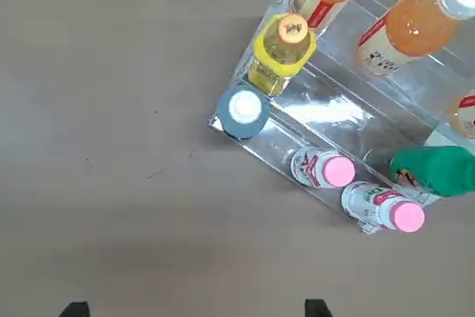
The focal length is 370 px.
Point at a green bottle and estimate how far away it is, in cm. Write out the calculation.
Position in the image: (446, 171)
Edges: (457, 147), (457, 194)
Span in the image = 194 − 147 = 47 px
Actual span ≈ 5.7 cm
Distance = focal length × actual span / span in the image = 370 × 5.7 / 47 = 44.9 cm
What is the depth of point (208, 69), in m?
0.66
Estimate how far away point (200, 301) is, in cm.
69.1
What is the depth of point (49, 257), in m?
0.69
